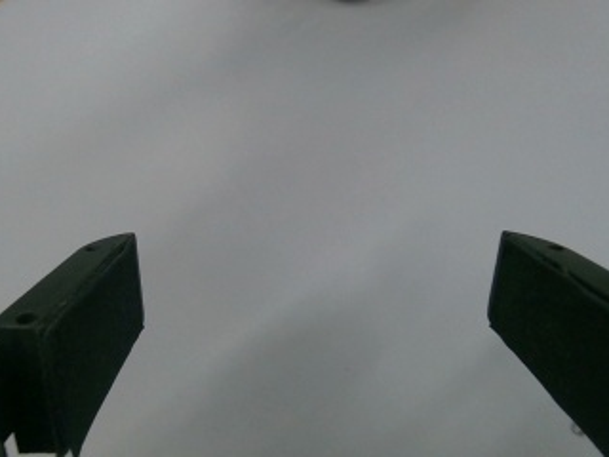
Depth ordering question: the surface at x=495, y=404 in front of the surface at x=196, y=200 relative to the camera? Yes
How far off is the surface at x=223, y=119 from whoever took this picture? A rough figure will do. Approx. 8 inches
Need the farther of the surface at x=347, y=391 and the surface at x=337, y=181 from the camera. The surface at x=337, y=181
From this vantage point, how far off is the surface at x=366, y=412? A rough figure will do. Approx. 5 inches
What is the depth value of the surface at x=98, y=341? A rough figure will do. Approx. 3 inches
